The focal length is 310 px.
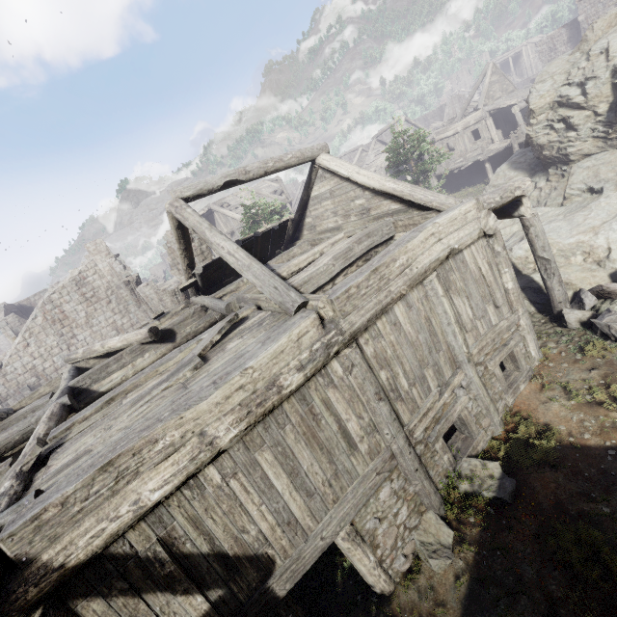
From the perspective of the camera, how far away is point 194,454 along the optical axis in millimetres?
3910

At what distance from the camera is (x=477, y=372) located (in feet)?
22.5

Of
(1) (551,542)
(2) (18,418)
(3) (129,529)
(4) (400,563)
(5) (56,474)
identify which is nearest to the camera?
(3) (129,529)

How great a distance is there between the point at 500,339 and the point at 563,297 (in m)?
3.15

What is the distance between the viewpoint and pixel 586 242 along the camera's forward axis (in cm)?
965

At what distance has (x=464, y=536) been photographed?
5.88m

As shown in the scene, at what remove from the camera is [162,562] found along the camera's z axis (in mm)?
3758

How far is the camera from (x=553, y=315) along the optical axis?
9.30 metres

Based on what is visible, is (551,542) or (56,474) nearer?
(56,474)

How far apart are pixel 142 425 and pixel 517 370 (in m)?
8.62

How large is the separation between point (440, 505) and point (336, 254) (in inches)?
231

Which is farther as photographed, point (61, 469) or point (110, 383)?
point (110, 383)

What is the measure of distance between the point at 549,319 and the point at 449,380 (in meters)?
5.50

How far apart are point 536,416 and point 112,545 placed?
8.41m

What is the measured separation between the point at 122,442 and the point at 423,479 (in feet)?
17.2

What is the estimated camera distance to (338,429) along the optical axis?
511cm

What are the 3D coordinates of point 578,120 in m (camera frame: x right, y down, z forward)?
(10.33, -7.16, 11.78)

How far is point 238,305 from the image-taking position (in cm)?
869

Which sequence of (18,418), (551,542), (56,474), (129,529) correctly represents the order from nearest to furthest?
(129,529), (56,474), (551,542), (18,418)

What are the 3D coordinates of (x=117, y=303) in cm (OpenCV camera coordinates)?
(-1517, -42, 2445)

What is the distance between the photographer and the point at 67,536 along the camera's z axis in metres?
3.30

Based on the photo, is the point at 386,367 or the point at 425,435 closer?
the point at 386,367

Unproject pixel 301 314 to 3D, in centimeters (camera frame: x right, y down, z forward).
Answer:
(-12, 10, 500)
